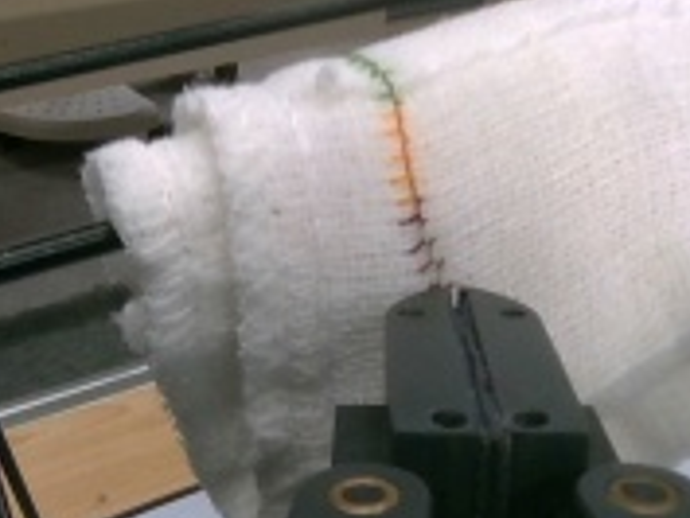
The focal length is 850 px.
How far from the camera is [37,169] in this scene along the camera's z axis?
70.39 inches

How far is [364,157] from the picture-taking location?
4.10 inches

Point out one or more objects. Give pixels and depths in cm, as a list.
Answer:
- towel (633, 216): 10.5 cm

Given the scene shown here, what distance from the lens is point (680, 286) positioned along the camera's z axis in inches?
4.01

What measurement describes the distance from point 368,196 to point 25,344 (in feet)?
4.570

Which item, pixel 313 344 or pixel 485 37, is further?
pixel 485 37

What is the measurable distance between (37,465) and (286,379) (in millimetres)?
375

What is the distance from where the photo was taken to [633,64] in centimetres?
11.4

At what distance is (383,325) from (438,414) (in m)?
0.023

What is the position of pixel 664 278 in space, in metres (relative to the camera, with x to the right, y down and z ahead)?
(0.039, 0.002, 0.103)

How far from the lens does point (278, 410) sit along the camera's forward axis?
0.099 meters

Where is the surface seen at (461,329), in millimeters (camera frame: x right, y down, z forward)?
(13, 8, 96)

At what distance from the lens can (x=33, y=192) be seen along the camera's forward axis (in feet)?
5.633

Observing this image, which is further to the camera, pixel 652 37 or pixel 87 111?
pixel 87 111

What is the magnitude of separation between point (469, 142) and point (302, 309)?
31 millimetres

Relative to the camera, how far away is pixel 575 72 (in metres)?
0.113

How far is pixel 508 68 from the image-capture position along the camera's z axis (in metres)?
0.113

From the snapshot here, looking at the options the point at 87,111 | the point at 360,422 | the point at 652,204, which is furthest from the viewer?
the point at 87,111
